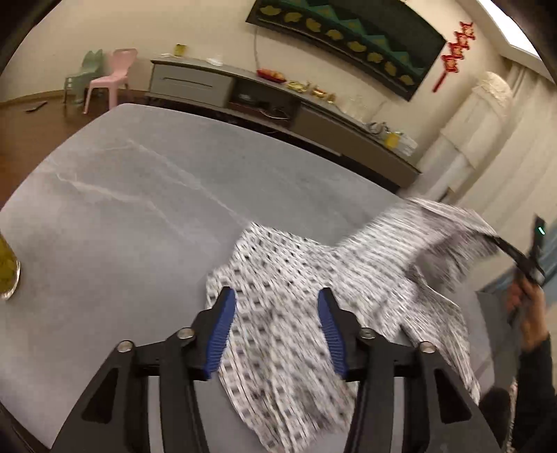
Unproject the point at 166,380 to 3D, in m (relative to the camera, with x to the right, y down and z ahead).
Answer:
(-0.036, 0.047, 0.053)

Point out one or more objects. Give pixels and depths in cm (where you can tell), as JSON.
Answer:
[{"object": "patterned garment", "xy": [296, 313]}, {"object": "grey table", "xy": [122, 216], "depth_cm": 23.5}, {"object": "pink chair", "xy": [111, 78]}, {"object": "long low cabinet", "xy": [278, 101], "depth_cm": 145.1}]

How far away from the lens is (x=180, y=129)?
1.333 feet

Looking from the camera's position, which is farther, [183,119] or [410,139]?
[410,139]

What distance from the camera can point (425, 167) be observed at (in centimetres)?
167.6

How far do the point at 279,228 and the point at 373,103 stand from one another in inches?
77.42

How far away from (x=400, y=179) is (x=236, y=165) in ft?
6.345

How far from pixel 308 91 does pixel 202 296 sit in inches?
74.84

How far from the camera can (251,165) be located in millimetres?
412

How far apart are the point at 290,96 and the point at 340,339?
5.703ft

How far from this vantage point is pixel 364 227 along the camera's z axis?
0.419 metres

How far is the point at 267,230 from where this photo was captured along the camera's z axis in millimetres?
321

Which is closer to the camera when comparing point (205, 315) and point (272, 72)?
point (205, 315)

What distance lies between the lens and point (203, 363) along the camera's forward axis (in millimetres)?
66

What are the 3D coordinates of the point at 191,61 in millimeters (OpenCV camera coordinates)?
(-661, -1408, 1183)

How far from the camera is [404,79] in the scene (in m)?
1.233

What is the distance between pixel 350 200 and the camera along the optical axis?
469 millimetres

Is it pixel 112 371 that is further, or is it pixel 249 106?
pixel 249 106
